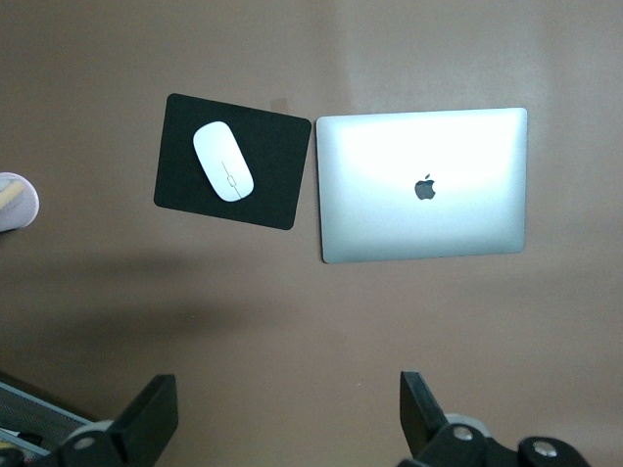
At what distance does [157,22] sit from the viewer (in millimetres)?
520

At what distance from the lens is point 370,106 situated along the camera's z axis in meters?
0.54

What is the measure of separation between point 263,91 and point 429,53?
9.44 inches

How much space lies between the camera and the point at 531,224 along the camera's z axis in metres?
0.56

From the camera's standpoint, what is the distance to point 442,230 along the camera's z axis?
22.02 inches

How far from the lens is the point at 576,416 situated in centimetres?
60.7

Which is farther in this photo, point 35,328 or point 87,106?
point 35,328

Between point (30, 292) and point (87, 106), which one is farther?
point (30, 292)

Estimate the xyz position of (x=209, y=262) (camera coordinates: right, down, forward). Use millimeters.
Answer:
(-152, 44, 566)

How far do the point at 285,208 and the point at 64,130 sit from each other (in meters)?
0.33

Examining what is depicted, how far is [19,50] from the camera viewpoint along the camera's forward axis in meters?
0.52

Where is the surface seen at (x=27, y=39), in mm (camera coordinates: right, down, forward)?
(-386, -264, 521)

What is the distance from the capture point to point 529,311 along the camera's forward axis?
0.58 meters

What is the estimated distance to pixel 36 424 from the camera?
55.5cm

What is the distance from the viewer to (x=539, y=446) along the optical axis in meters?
0.10

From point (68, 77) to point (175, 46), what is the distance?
15.7 centimetres

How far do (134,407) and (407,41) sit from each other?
55.4cm

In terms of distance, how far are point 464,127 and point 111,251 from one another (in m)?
0.55

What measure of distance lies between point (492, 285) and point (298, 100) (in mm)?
401

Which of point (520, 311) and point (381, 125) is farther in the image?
point (520, 311)

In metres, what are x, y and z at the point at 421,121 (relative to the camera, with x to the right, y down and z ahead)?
(0.157, -0.159, 0.540)
